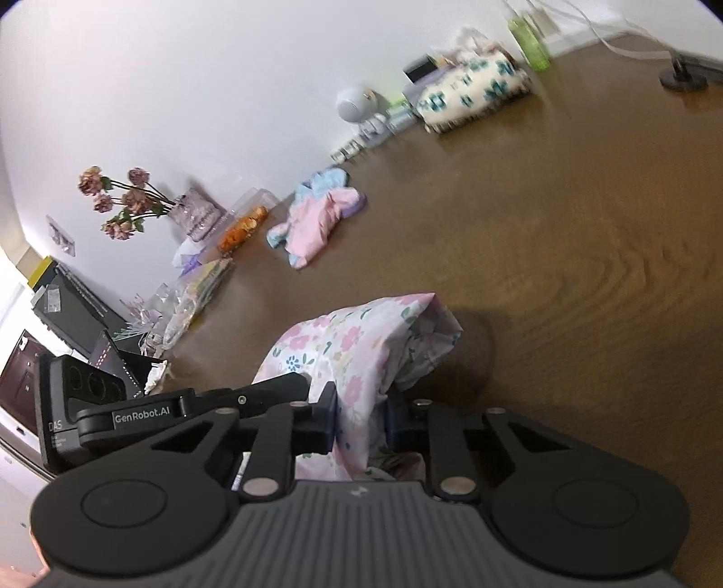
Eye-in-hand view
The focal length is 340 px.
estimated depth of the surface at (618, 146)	0.185m
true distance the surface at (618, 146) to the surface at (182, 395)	0.336m
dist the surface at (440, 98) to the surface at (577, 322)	0.367m
